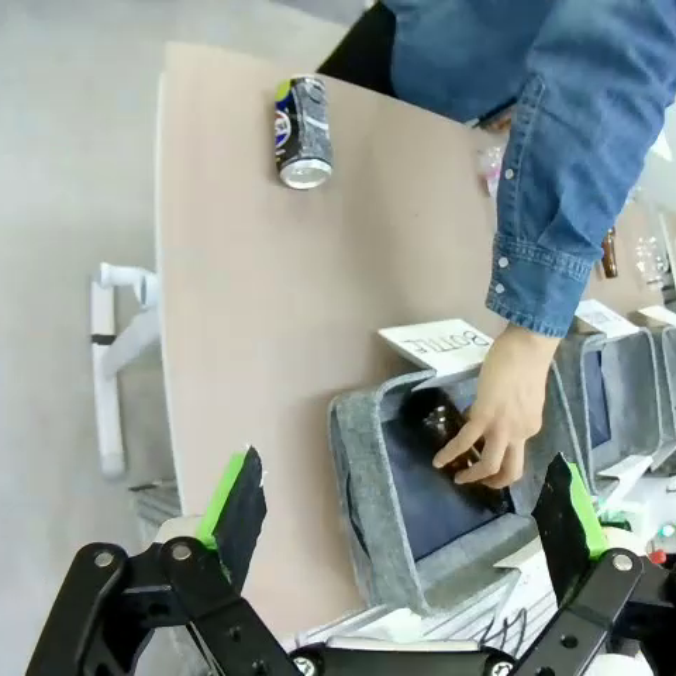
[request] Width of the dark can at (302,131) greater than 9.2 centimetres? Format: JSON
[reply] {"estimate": false}
